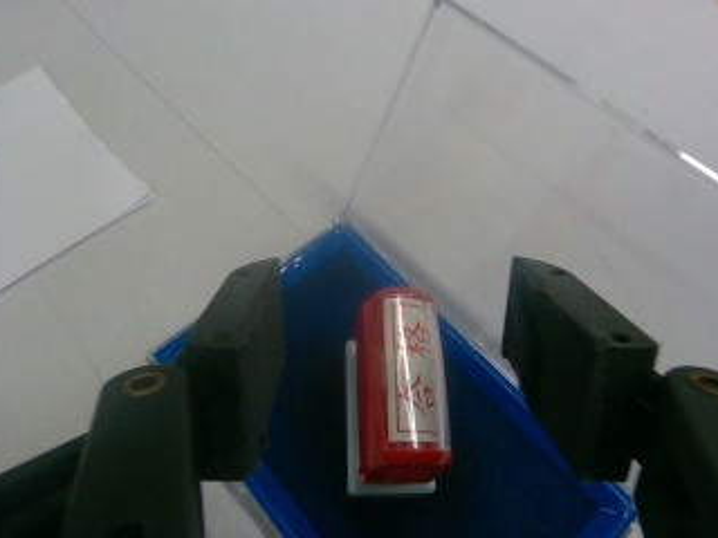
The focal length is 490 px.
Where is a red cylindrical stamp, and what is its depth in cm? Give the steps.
Pixel: (402, 395)
Edges: (399, 289), (405, 482)
Apparent size = sqrt((405 - 399)^2 + (482 - 289)^2) = 193 px
True size ≈ 5.2 cm
Distance = focal length * true size / apparent size = 490 * 5.2 / 193 = 13.2 cm
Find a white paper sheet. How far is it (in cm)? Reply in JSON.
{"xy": [3, 184], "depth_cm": 20.8}
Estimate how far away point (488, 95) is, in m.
0.247
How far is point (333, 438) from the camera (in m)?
0.148
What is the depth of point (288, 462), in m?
0.144
